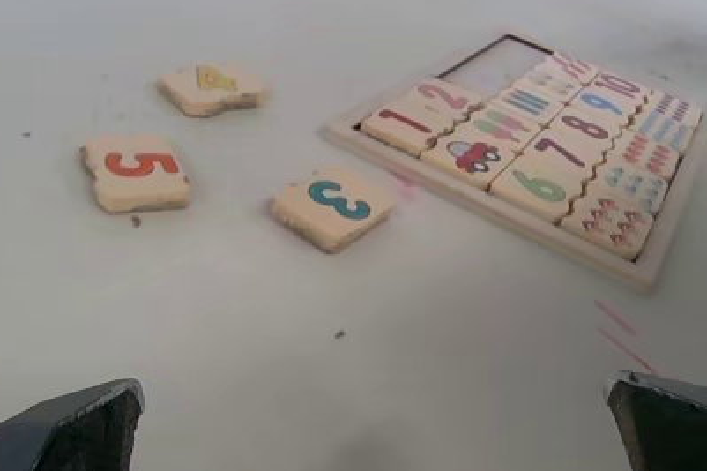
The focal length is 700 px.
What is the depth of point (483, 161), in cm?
26.1
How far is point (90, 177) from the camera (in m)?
0.207
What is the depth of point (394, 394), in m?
0.169
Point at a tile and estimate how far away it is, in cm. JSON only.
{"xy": [334, 205], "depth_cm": 21.7}
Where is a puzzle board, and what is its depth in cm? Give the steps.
Position in the image: (556, 147)
Endpoints: (411, 79), (684, 203)
Size in pixels = √((684 − 411)² + (203 − 79)²) = 300 px
Real size ≈ 12.5 cm
Distance from the camera = focal length × real size ÷ size in pixels = 700 × 12.5 ÷ 300 = 29.2 cm
